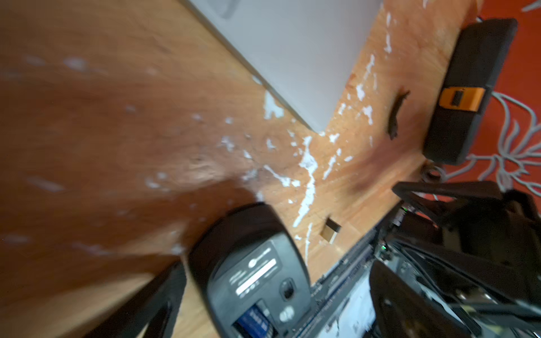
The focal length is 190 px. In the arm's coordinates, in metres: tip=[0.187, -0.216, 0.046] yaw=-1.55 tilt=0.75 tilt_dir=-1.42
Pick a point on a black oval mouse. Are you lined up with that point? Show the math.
Black oval mouse: at (251, 264)
Where the gripper would land if it went straight down: (268, 265)
Error right in the image ≈ -0.009 m
Error up in the image ≈ 0.005 m
Image right, in the arm's axes = (cos(yaw), sin(yaw)) = (cos(-1.55), sin(-1.55)) = (0.021, -1.000)
Image up, in the arm's axes = (-sin(yaw), cos(yaw)) = (1.000, 0.021)
Move = error right × image right + error up × image up = -0.009 × (0.021, -1.000) + 0.005 × (1.000, 0.021) = (0.005, 0.009) m
New position = tip + move = (0.187, -0.216) + (0.005, 0.009) = (0.192, -0.207) m
Length of the move = √(0.005² + 0.009²) = 0.010 m
Lined up (within 0.02 m)? 0.010 < 0.02, so yes
